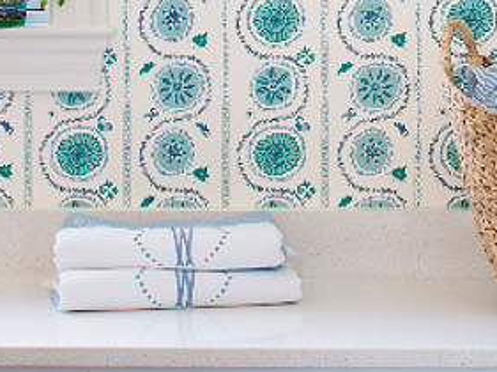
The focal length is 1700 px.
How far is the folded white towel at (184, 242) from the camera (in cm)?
254.7
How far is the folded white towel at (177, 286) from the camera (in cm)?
251.6
